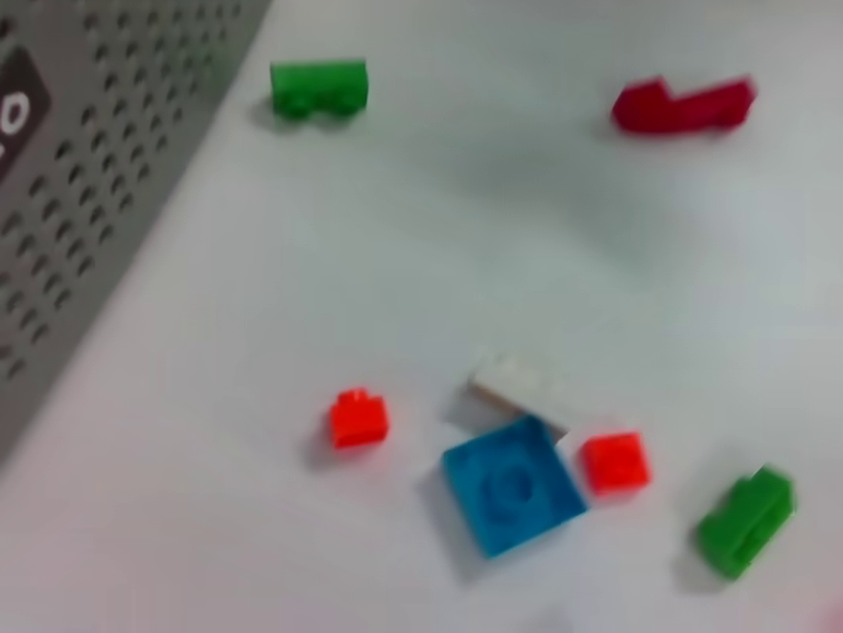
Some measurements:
To slip past the green block at column 757, row 505 without contact, should the gripper travel along the left or right part of the frame? -> Left.
Where should a highlight box go to cover the green block at column 757, row 505, left or right? -> Right.
